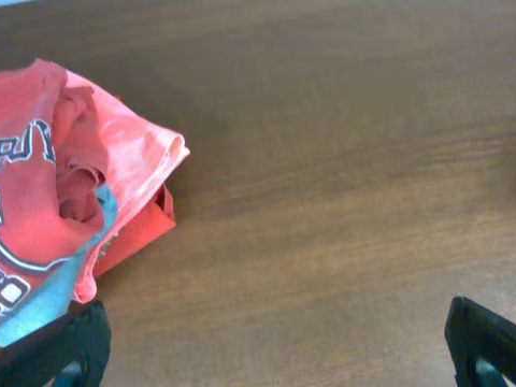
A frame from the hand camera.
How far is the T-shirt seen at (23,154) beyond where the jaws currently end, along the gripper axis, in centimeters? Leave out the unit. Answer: 15.5
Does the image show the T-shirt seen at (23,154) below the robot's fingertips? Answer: no
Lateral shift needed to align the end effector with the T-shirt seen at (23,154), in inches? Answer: left by 7.0
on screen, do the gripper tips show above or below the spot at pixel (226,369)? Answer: above
